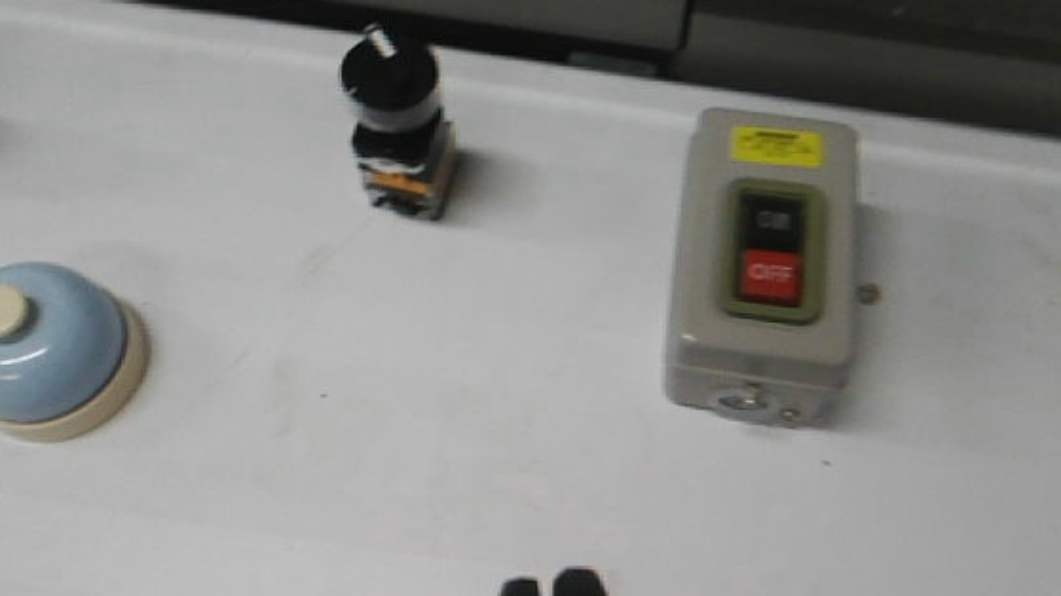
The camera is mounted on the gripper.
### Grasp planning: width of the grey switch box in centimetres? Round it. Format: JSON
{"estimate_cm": 6}

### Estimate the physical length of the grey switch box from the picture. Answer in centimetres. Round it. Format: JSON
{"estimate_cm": 11}

